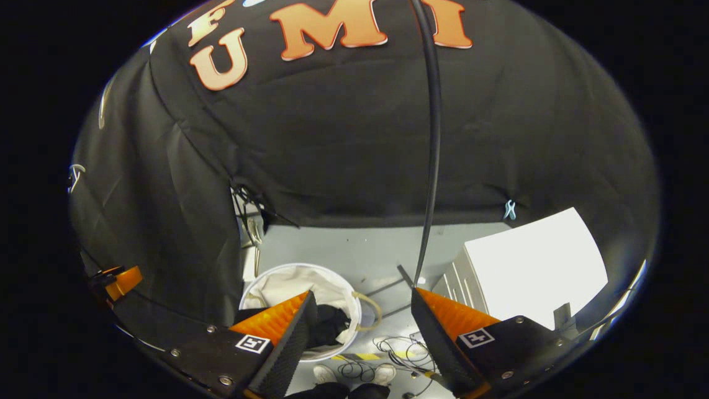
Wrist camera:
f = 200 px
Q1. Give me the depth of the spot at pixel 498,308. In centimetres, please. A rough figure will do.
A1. It's roughly 32 cm from the lens.

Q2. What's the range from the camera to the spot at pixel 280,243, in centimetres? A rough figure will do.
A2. Somewhere near 130 cm.

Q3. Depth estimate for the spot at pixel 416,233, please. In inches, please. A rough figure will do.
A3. It's 46 in away.

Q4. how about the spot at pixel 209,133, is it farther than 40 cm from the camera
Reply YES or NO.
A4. YES

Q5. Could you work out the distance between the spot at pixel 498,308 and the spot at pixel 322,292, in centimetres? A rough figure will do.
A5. Close to 71 cm.

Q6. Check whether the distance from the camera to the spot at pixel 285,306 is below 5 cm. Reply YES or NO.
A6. NO

